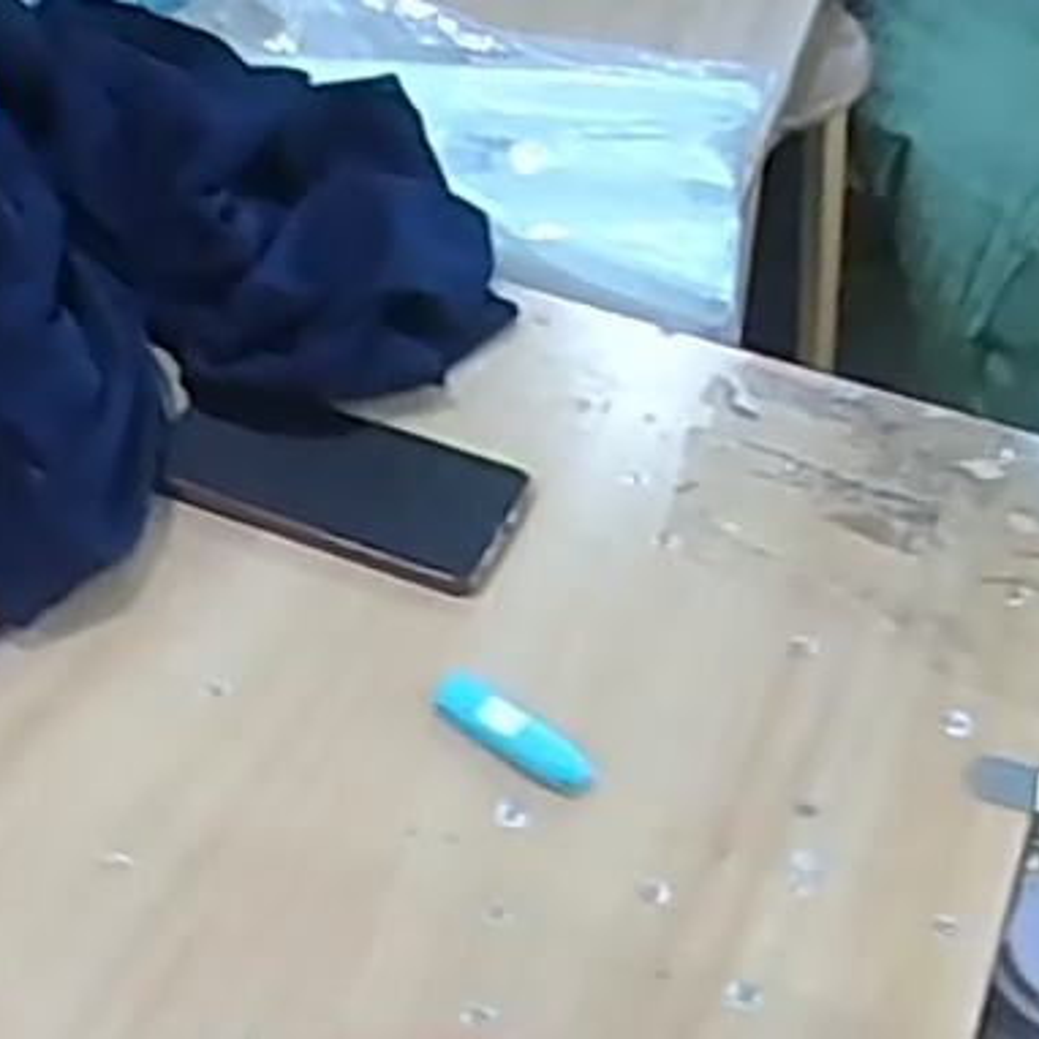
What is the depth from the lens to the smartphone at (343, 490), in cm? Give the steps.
Edge pixels: (173, 429), (509, 542)
Physical size parallel to the image plane ≈ 16.2 cm
Size in the image = √((509 − 173)² + (542 − 429)²) = 354 px
Focal length ≈ 1590 px
Depth = focal length × physical size / size in the image = 1590 × 16.2 / 354 = 72.8 cm
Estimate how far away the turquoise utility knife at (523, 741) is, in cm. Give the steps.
Edge pixels: (437, 682), (591, 786)
Physical size parallel to the image plane ≈ 7.3 cm
Size in the image = √((591 − 437)² + (786 − 682)²) = 186 px
Depth = focal length × physical size / size in the image = 1590 × 7.3 / 186 = 62.4 cm
